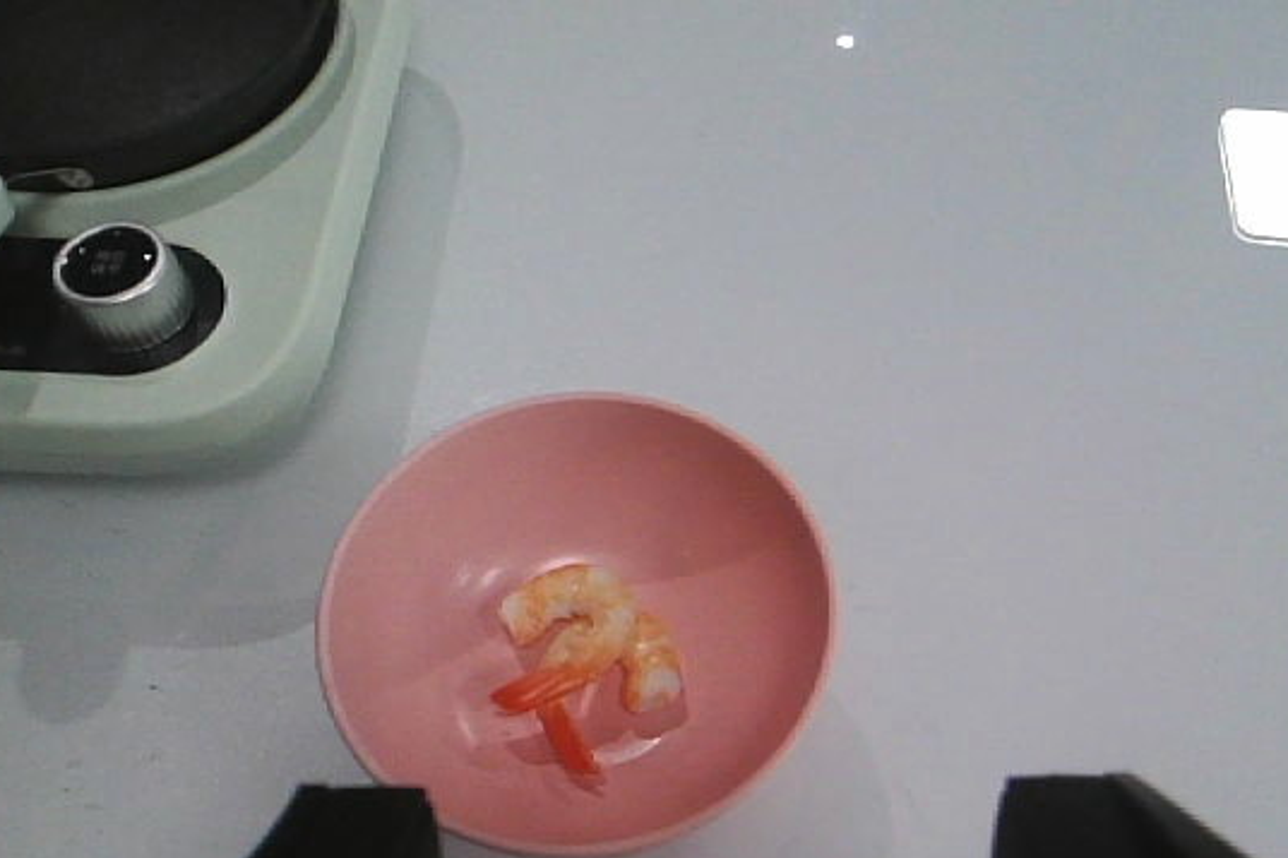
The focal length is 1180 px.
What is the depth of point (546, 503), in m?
0.356
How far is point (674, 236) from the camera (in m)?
0.456
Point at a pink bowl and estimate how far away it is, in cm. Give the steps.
Position in the image: (637, 486)
Edges: (382, 482), (773, 762)
Size in pixels = √((773 - 382)² + (762 - 482)²) = 481 px
Real size ≈ 13.2 cm
Distance from the camera = focal length × real size / size in pixels = 1180 × 13.2 / 481 = 32.4 cm
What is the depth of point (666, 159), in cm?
47.8
